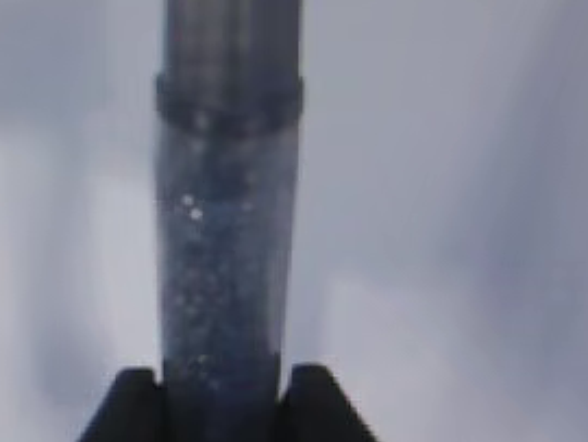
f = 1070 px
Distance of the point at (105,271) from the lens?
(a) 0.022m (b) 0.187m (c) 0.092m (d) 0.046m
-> b
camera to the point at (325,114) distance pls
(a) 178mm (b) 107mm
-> a
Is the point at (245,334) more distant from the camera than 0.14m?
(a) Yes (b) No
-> b
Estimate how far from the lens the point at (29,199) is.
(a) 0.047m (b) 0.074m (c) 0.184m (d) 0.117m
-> c
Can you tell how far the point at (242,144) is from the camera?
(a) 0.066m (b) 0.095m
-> b
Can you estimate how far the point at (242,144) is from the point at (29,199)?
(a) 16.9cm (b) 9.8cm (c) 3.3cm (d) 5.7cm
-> b
